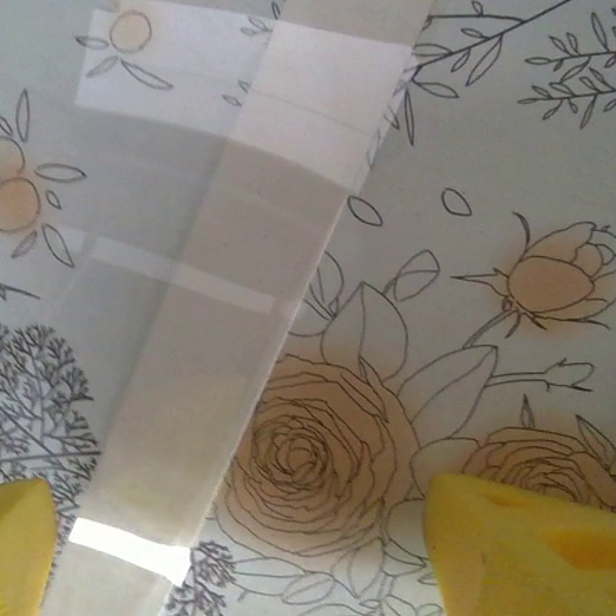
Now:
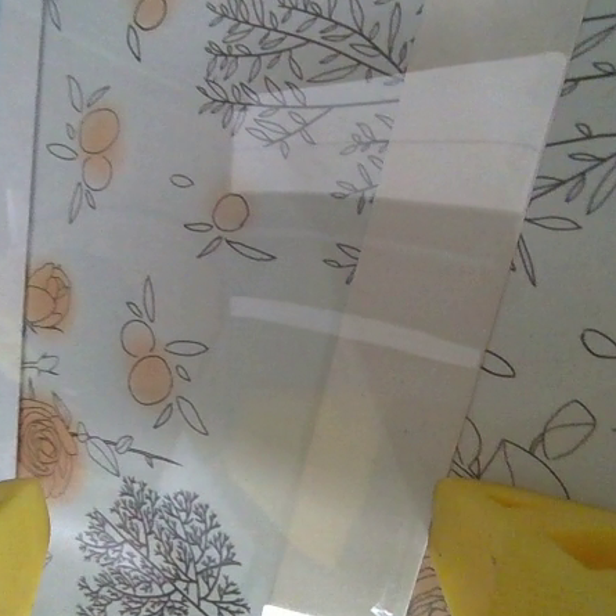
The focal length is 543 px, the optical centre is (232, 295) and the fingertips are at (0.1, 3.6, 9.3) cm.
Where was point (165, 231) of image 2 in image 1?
[52, 42]
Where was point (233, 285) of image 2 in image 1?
[122, 111]
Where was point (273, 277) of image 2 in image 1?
[166, 107]
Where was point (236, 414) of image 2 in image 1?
[106, 247]
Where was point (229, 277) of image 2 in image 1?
[119, 102]
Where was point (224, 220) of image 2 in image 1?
[123, 39]
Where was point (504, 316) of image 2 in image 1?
[381, 169]
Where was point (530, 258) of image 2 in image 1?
[413, 118]
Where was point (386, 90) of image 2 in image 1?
out of view
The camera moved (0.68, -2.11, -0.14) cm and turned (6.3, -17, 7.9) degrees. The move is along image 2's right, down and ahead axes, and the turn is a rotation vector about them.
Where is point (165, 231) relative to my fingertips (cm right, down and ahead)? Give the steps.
In image 1: (52, 42)
Lens distortion: small
Corrected for the turn = (52, 42) rotated by (-6.3, 17, -7.9) degrees = (197, 137)
Parallax in y = 137 − 231 = -94 px
Pixels from centre = 137 − 295 = -158 px
Depth = (focal length × move down − pixels from centre × move ahead) ÷ parallax = (543 × (-2.11) − (-158) × (-0.14)) ÷ (-94) = (-1145.73 − 22.12) ÷ (-94) = -1167.85 ÷ (-94) = 12.4 cm
Right of the camera = (x − centre x) × depth ÷ focal length = (165 − 232) × 12.4 ÷ 543 = -1.5 cm
Down from the camera = (y − centre y) × depth ÷ focal length = (231 − 295) × 12.4 ÷ 543 = -1.5 cm
From the fingertips = (right, down, depth) − fingertips = (-1.5, -1.5, 12.4) − (0.1, 3.6, 9.3) = (-1.6, -5.1, 3.1) cm
Would closing now pinch that exact spot? no
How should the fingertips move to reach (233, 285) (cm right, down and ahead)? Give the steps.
In image 1: (122, 111)
Lens distortion: small
Corrected for the turn = (122, 111) rotated by (-6.3, 17, -7.9) degrees = (266, 184)
Parallax in y = 184 − 285 = -101 px
Pixels from centre = 184 − 295 = -111 px
Depth = (focal length × move down − pixels from centre × move ahead) ÷ parallax = (543 × (-2.11) − (-111) × (-0.14)) ÷ (-101) = (-1145.73 − 15.54) ÷ (-101) = -1161.27 ÷ (-101) = 11.5 cm
Right of the camera = (x − centre x) × depth ÷ focal length = (233 − 232) × 11.5 ÷ 543 = 0.0 cm
Down from the camera = (y − centre y) × depth ÷ focal length = (285 − 295) × 11.5 ÷ 543 = -0.2 cm
From the fingertips = (right, down, depth) − fingertips = (0.0, -0.2, 11.5) − (0.1, 3.6, 9.3) = (-0.1, -3.8, 2.2) cm
Would closing now pinch that exact spot? no
